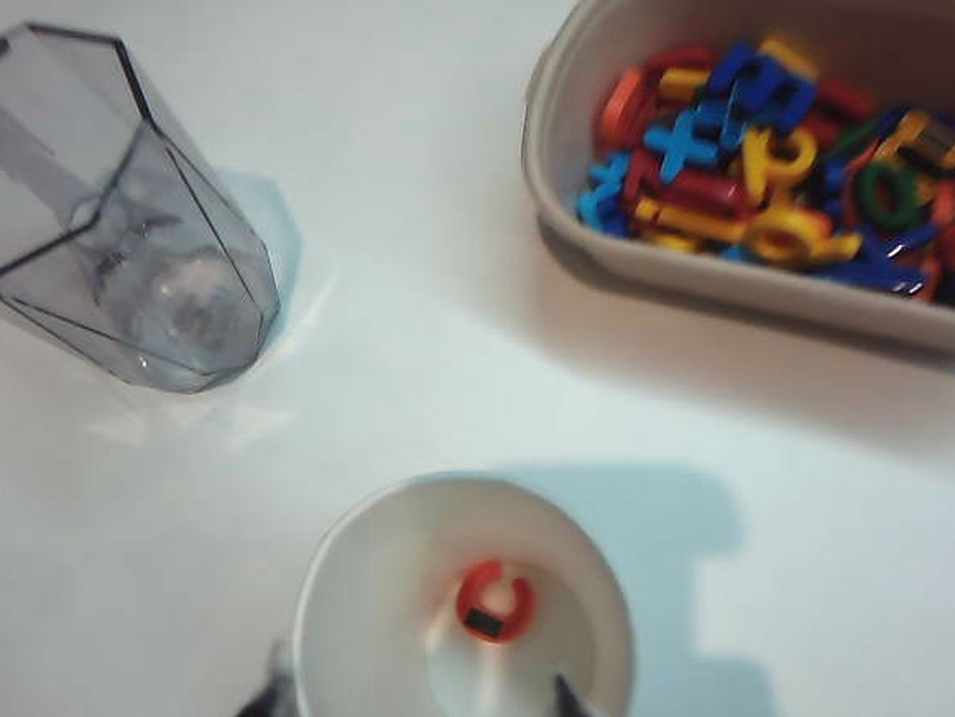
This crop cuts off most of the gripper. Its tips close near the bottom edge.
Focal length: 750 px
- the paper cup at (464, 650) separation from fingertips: 14 cm.
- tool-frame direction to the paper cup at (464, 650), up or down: Down.
